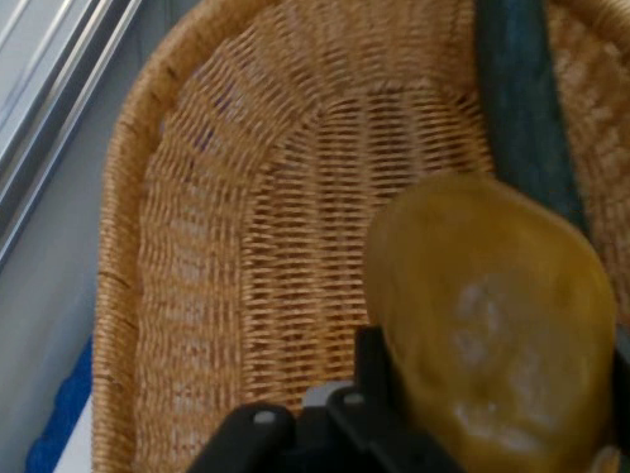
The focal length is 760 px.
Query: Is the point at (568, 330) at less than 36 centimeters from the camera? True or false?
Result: true
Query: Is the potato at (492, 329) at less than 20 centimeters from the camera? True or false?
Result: true
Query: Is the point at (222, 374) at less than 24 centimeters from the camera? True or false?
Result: false
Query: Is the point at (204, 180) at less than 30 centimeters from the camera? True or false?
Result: false
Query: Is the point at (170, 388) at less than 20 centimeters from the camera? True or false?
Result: false
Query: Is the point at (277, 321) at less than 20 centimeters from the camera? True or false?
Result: false
